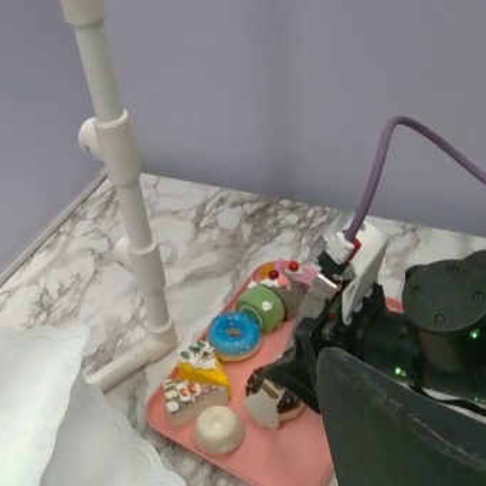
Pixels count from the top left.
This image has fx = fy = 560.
The Euclidean distance from the pink tray located at (286, 461) to the blue donut located at (235, 333) measures 7 inches.
Measured from the camera, the closer of the pink tray and the blue donut is the pink tray.
To fit around the blue donut, the fingers should spread 3 inches.
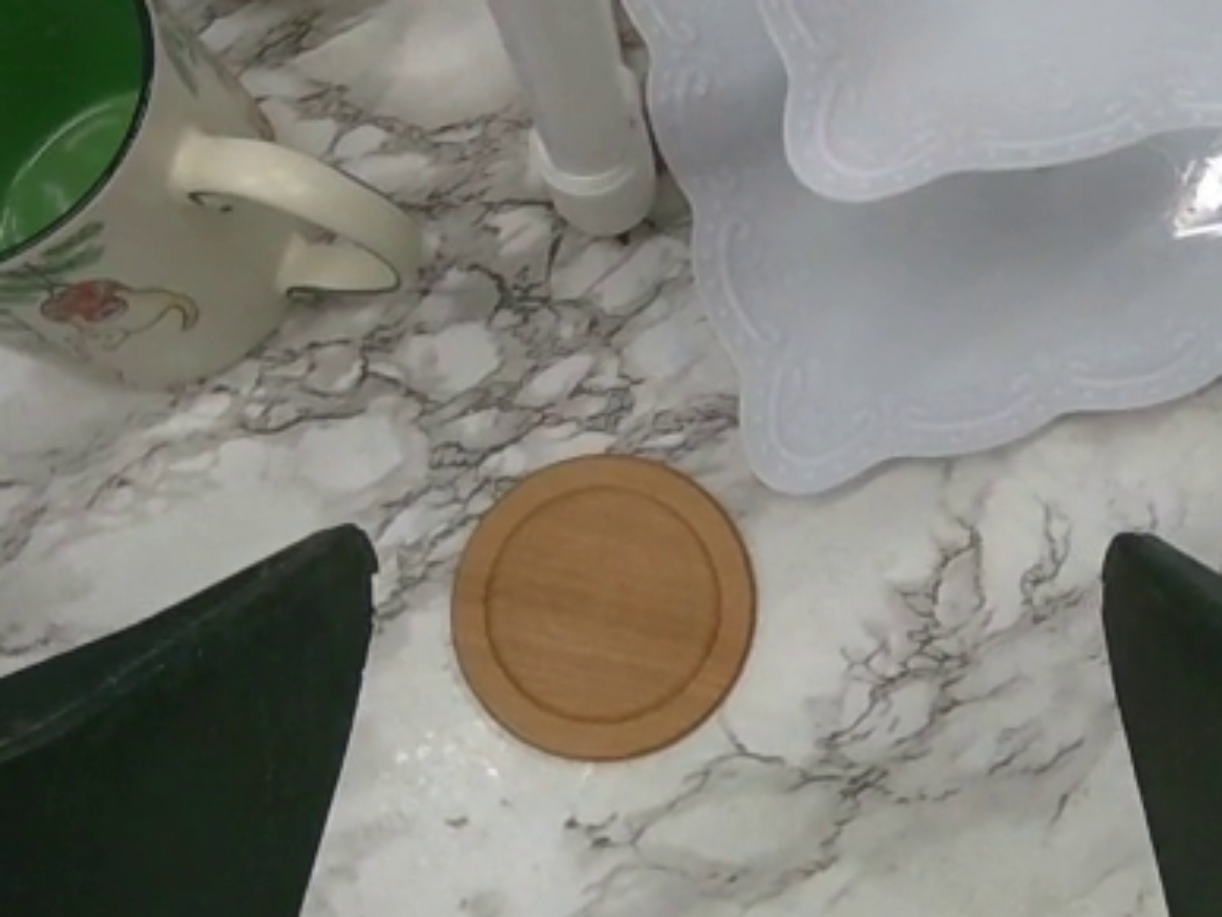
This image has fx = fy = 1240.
The Euclidean distance from the green-lined mug located at (14, 152) to the round brown coaster located at (603, 594) measures 9 inches.
To fit around the round brown coaster located at (603, 594), the fingers should spread 3 inches.
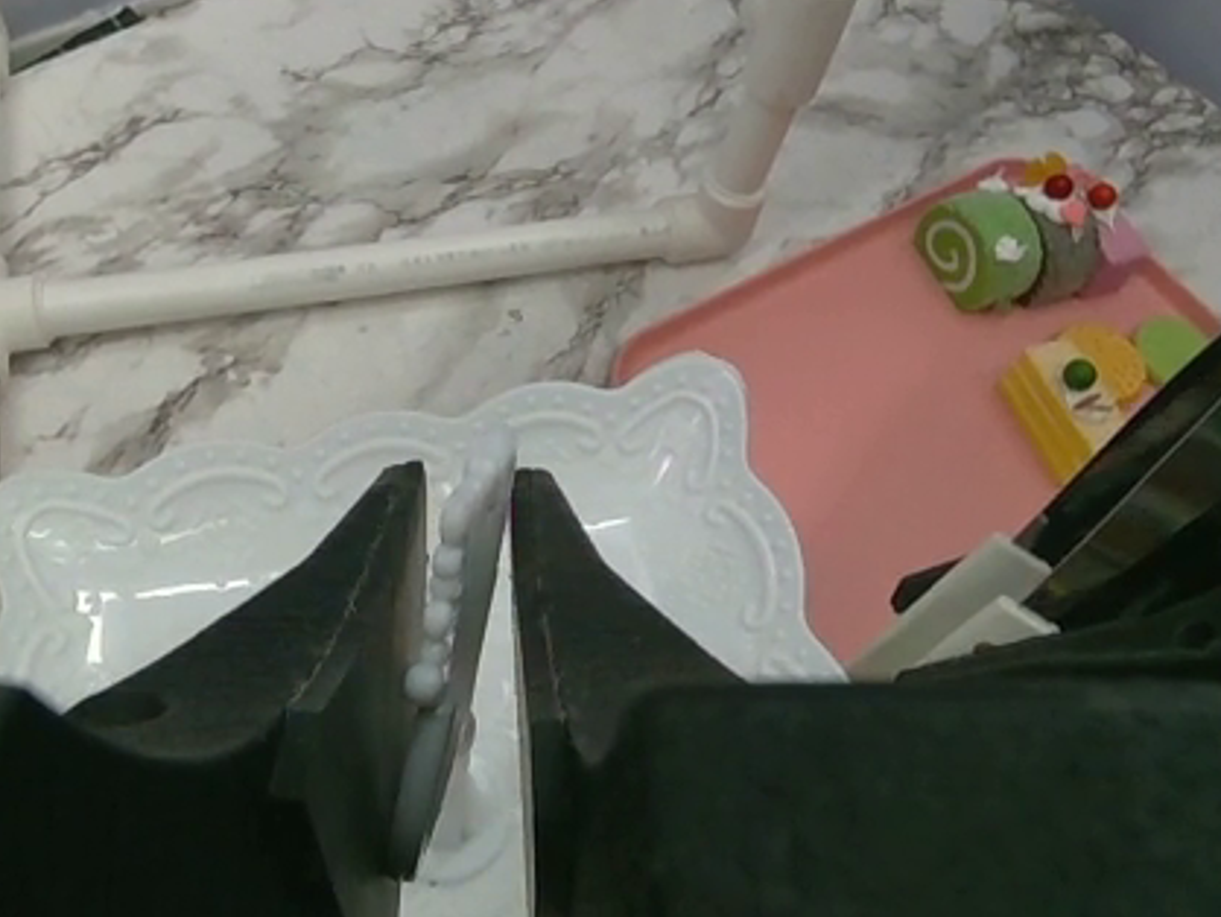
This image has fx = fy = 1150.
To fit around the small toy pastry located at (974, 238), the fingers should spread 2 inches.
